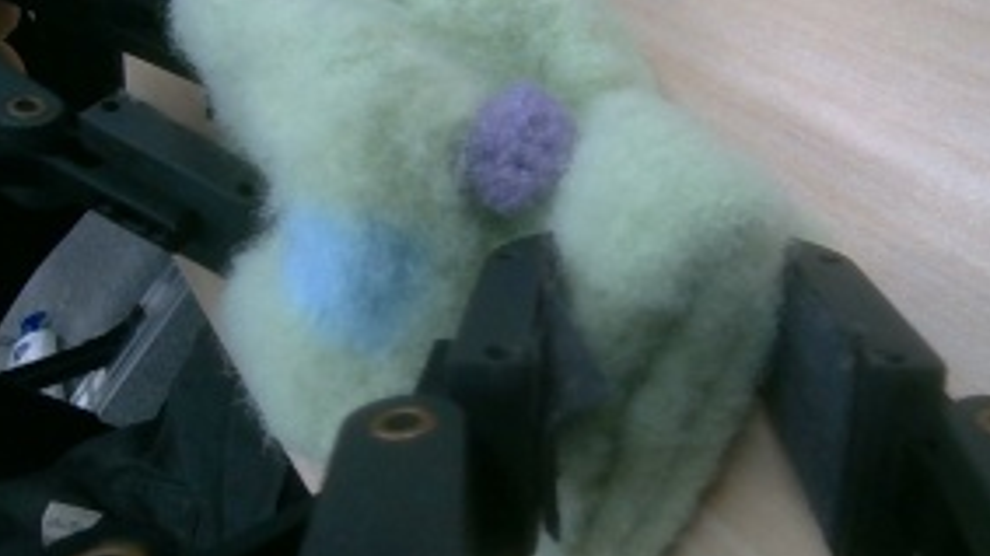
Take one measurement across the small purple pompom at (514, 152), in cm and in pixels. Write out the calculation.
Real span ~ 1.8 cm
Opposite edges: (486, 209), (544, 93)
Span in pixels = sqrt((544 - 486)**2 + (209 - 93)**2) = 130 px
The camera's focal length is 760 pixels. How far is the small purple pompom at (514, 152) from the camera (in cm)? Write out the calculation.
Distance = focal length * real span / span in pixels = 760 * 1.8 / 130 = 10.5 cm
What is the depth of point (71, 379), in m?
1.371
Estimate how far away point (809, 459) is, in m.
0.081
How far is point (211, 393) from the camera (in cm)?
31.4
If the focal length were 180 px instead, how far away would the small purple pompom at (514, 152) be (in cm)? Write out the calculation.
Distance = focal length * real span / span in pixels = 180 * 1.8 / 130 = 2.5 cm
